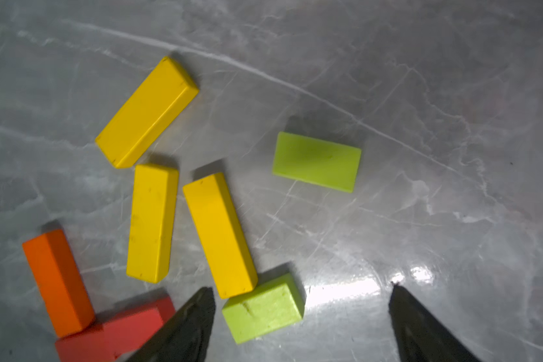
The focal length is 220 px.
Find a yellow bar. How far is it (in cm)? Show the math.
Pixel: (154, 192)
Edge pixels: (145, 281), (157, 165)
Size in the image = √((157 - 145)² + (281 - 165)²) = 117 px
Actual size ≈ 9.4 cm
Distance = focal length · actual size / size in the image = 220 · 9.4 / 117 = 17.7 cm
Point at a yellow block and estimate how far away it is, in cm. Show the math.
Pixel: (167, 89)
Edge pixels: (107, 158), (184, 70)
Size in the image = √((184 - 107)² + (158 - 70)²) = 117 px
Actual size ≈ 9.6 cm
Distance = focal length · actual size / size in the image = 220 · 9.6 / 117 = 18.1 cm
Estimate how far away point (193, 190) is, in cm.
17.5
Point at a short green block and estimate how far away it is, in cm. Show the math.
Pixel: (265, 310)
Edge pixels: (227, 324), (300, 294)
Size in the image = √((300 - 227)² + (324 - 294)²) = 79 px
Actual size ≈ 6.4 cm
Distance = focal length · actual size / size in the image = 220 · 6.4 / 79 = 17.8 cm
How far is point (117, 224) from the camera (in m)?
0.205
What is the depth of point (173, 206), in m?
0.191
